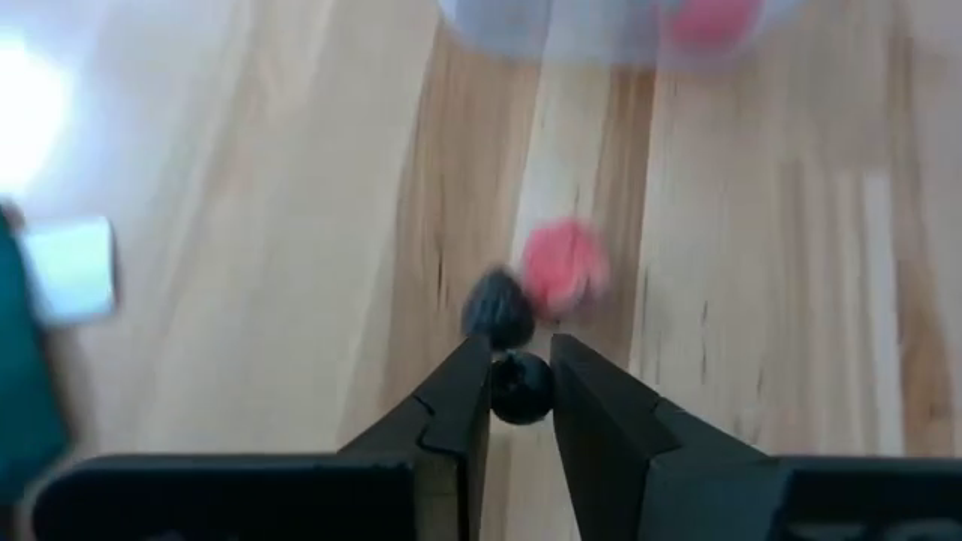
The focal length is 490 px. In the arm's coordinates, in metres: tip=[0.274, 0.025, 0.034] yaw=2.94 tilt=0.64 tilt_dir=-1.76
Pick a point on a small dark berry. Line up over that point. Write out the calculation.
Small dark berry: pixel (522, 389)
Spot straight below the gripper: (529, 360)
Gap right in the picture: about -0.003 m
Gap up in the picture: about -0.007 m
Picture right, in the arm's axes = (cos(yaw), sin(yaw)) = (cos(2.94), sin(2.94)) = (-0.980, 0.200)
Picture up, in the arm's axes = (-sin(yaw), cos(yaw)) = (-0.200, -0.980)
Move = gap right * picture right + gap up * picture up = -0.003 * (-0.980, 0.200) + (-0.007) * (-0.200, -0.980) = (0.004, 0.006) m
New position = tip + move = (0.274, 0.025) + (0.004, 0.006) = (0.278, 0.031) m
Length of the move = sqrt(0.004^2 + 0.006^2) = 0.007 m
Lined up before moving (within 0.02 m)? 0.007 < 0.02, so yes
